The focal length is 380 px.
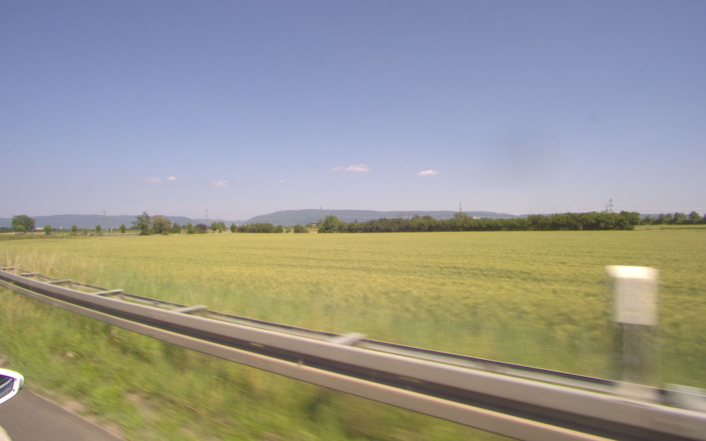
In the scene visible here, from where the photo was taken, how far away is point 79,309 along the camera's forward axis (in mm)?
4861

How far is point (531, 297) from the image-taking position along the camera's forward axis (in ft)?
33.9

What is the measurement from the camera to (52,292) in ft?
18.7

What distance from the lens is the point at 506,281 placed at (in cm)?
1554

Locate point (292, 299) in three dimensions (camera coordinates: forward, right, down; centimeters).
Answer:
(940, -153, 191)

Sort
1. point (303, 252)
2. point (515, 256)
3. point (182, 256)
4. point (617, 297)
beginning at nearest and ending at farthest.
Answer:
1. point (617, 297)
2. point (515, 256)
3. point (182, 256)
4. point (303, 252)

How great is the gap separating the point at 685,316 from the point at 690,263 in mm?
17306

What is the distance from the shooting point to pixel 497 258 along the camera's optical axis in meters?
25.5

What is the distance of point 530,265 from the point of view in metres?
20.9

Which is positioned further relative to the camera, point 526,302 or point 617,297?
point 617,297

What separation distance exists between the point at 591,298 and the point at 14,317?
41.1 feet

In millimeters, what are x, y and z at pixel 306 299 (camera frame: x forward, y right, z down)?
(9739, -1217, 1979)

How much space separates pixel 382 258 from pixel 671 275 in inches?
641

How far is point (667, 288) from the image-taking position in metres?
13.9

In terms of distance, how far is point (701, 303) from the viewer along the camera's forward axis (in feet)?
32.2

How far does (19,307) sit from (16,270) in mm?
2361

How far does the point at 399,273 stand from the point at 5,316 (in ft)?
49.0

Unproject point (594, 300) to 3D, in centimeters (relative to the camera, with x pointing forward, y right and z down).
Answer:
(1020, 663, 211)

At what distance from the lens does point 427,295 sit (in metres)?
10.5

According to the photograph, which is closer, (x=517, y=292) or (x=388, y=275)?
(x=517, y=292)

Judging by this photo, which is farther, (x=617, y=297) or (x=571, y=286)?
(x=571, y=286)

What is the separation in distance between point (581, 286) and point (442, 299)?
7.53 metres

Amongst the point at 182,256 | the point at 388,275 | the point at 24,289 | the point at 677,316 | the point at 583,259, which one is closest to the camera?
the point at 24,289
